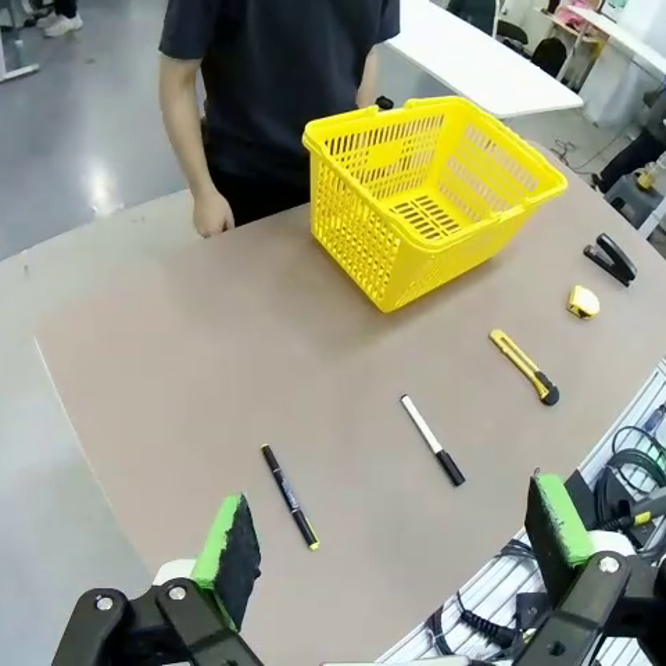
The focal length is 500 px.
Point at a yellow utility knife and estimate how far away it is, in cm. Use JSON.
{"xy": [548, 394], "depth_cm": 70.8}
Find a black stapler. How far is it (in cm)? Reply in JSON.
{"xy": [607, 255], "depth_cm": 94.5}
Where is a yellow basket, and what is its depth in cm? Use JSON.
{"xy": [425, 186], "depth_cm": 89.2}
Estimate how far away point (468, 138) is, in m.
0.807
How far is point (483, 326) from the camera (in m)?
0.762
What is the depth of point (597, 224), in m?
1.032
